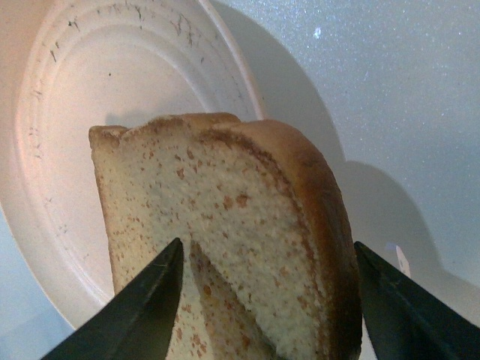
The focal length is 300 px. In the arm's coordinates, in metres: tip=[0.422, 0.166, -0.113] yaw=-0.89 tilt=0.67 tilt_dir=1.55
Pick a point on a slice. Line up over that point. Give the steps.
Slice: at (240, 240)
Spot straight below the gripper: (263, 250)
Error right in the image ≈ 0.001 m
Error up in the image ≈ 0.007 m
Image right, in the arm's axes = (cos(yaw), sin(yaw)) = (cos(-0.89), sin(-0.89)) = (0.629, -0.777)
Image up, in the arm's axes = (-sin(yaw), cos(yaw)) = (0.777, 0.629)
Move = error right · image right + error up · image up = 0.001 · (0.629, -0.777) + 0.007 · (0.777, 0.629) = (0.006, 0.004) m
Target = tip + move = (0.422, 0.166) + (0.006, 0.004) = (0.428, 0.170) m
Length of the move = √(0.006² + 0.004²) = 0.007 m
Lined up to begin with (within 0.02 m)? 0.007 < 0.02, so yes
